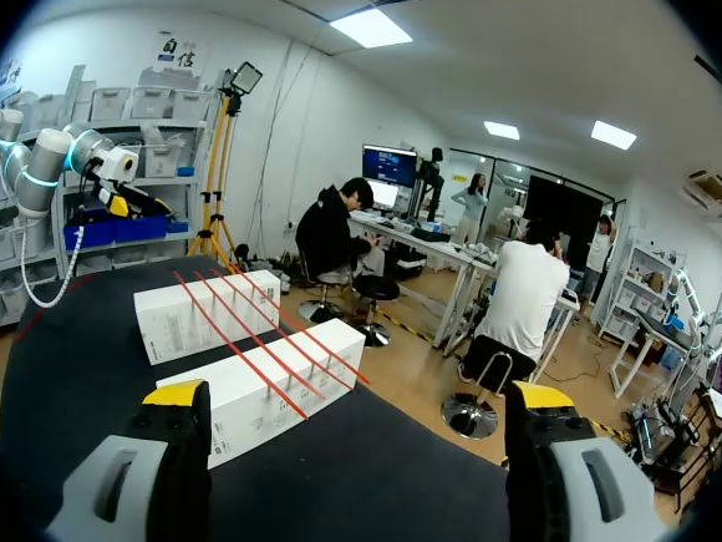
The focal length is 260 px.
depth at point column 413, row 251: 358 cm
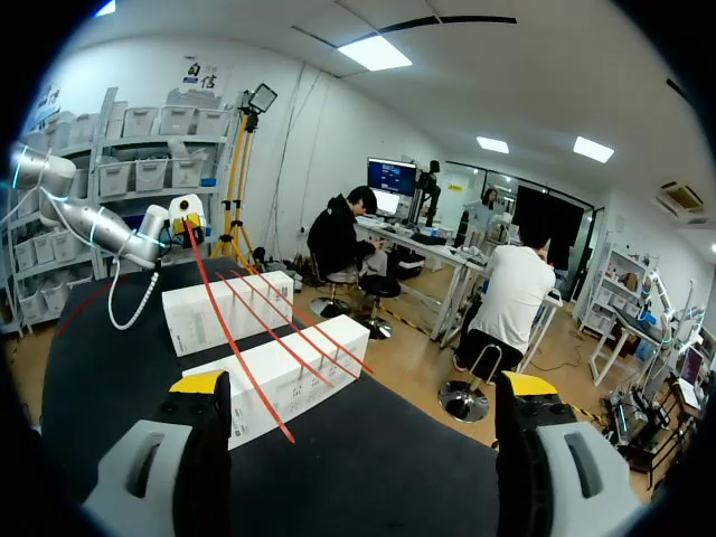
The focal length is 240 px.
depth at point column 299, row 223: 297 cm
